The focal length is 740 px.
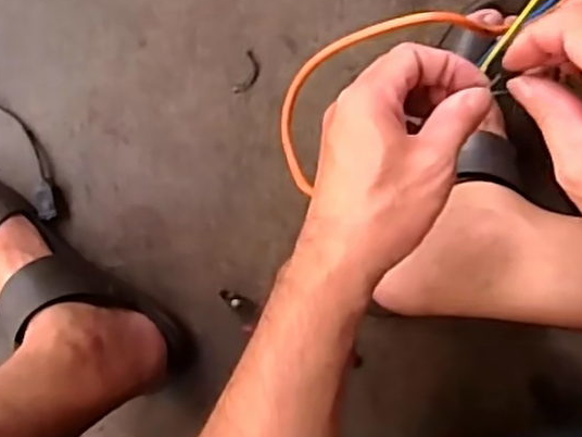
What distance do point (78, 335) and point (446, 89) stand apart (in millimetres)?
299

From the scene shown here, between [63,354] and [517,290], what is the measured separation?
11.88 inches

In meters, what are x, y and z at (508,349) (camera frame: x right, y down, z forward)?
(0.174, 0.106, 0.646)

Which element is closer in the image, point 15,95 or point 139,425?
point 15,95

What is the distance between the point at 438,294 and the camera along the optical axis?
0.520 meters

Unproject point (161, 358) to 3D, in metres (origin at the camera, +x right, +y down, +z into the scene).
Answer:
(-0.104, 0.110, 0.578)

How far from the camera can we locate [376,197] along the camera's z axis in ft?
1.211

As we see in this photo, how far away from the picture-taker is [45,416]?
1.477 ft

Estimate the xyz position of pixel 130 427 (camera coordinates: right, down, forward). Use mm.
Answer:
(-152, 195, 683)

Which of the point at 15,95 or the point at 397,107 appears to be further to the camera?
the point at 15,95

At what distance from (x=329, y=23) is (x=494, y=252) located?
23.3 centimetres

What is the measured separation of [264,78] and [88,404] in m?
0.289

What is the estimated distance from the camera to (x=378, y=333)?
0.643 m

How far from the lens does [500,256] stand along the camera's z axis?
1.618ft

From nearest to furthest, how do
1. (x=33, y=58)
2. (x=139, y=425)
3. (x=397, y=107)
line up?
(x=397, y=107), (x=33, y=58), (x=139, y=425)

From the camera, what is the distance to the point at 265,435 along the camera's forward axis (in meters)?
0.340

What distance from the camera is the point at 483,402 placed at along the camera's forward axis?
0.650 m

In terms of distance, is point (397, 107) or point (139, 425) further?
point (139, 425)

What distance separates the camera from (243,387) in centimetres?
35.4

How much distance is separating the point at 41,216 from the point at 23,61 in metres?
0.133

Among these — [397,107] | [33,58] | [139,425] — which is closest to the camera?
[397,107]

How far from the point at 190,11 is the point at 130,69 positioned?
68mm

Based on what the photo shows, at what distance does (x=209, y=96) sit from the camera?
60.2 centimetres
